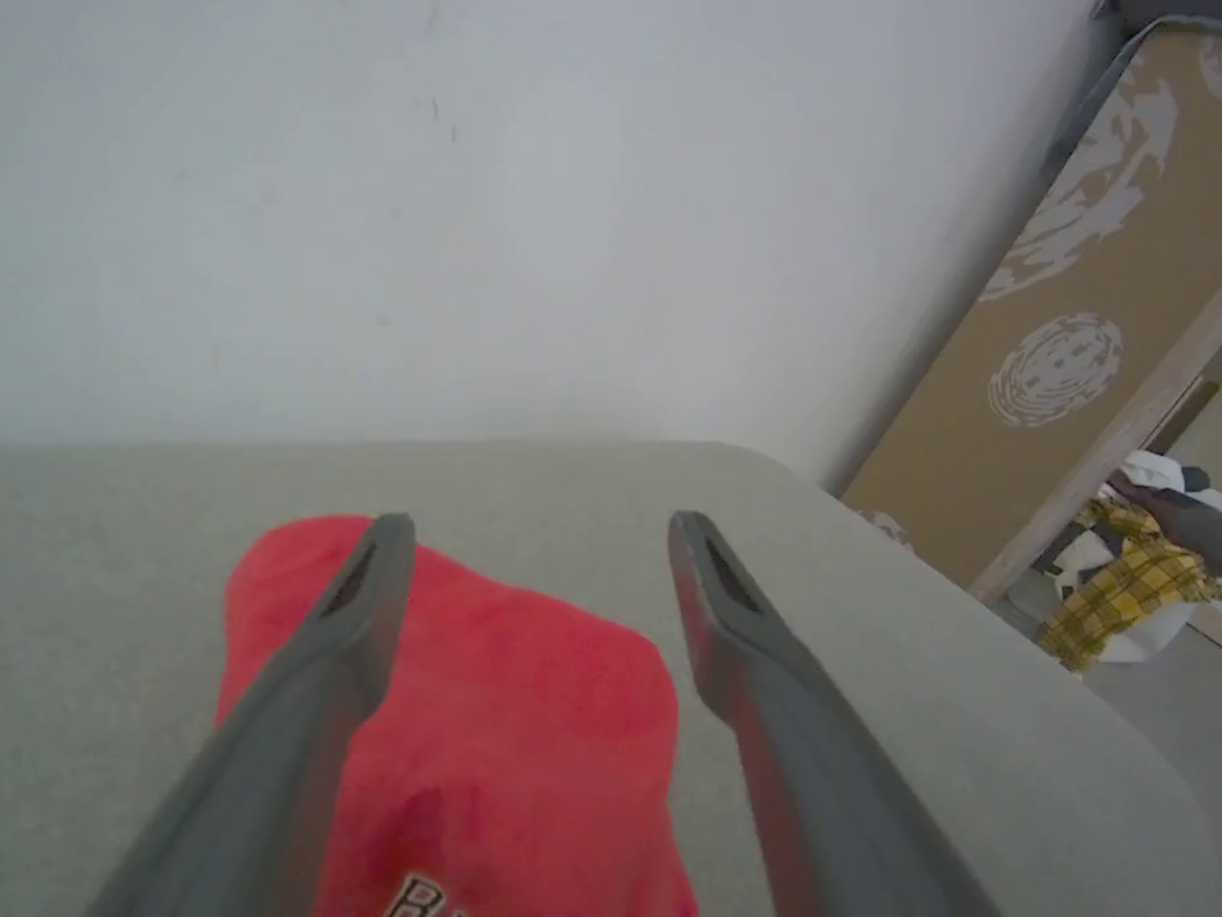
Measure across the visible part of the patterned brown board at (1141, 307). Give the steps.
Physical size: about 27.0 cm
Opposite edges: (1022, 231), (1213, 353)
Size in the image = sqrt((1213 - 1022)^2 + (353 - 231)^2) = 227 px
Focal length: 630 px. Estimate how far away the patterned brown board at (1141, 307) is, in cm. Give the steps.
Depth = focal length * physical size / size in the image = 630 * 27.0 / 227 = 74.9 cm
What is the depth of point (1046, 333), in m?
0.821
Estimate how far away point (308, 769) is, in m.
0.064
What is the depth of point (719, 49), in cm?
53.4
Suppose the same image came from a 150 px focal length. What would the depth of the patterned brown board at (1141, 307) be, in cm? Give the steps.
Depth = focal length * physical size / size in the image = 150 * 27.0 / 227 = 17.8 cm
